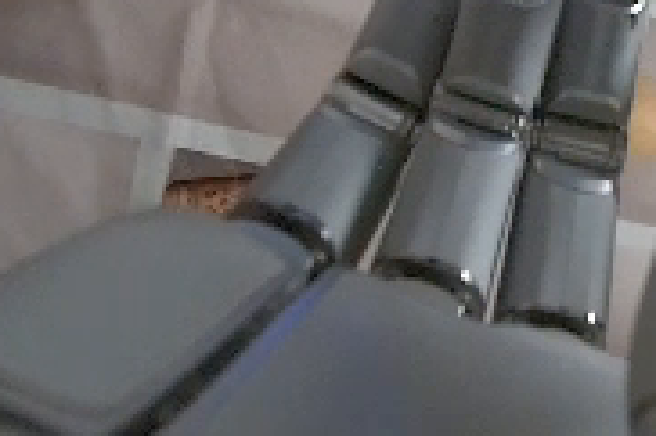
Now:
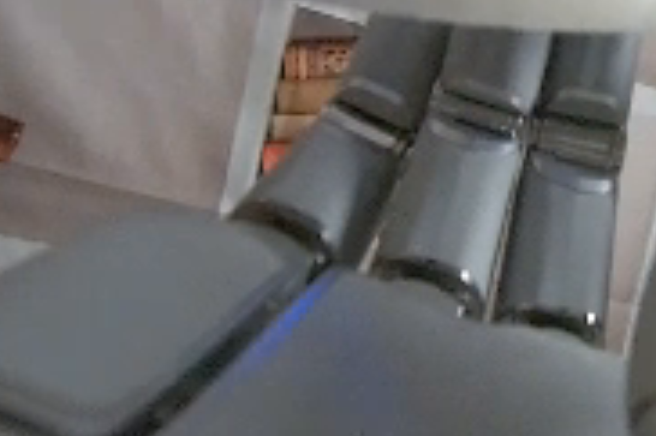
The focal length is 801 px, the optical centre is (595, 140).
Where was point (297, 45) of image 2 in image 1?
[178, 186]
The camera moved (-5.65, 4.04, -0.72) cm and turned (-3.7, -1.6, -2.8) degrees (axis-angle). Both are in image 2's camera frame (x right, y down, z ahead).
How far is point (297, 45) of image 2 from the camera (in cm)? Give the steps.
In image 1: (178, 186)
Lens distortion: small, but non-square pixels can throw off triangulation
Depth by eye ~ 52.6 cm
